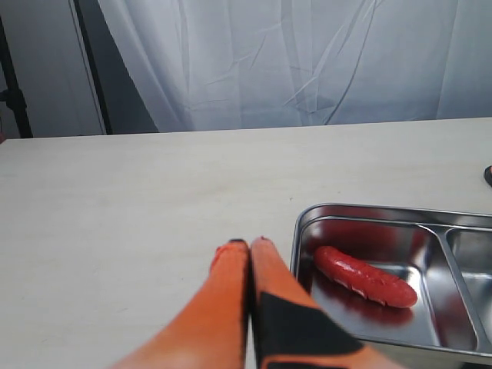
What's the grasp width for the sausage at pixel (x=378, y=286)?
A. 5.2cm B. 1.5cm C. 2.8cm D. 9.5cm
C

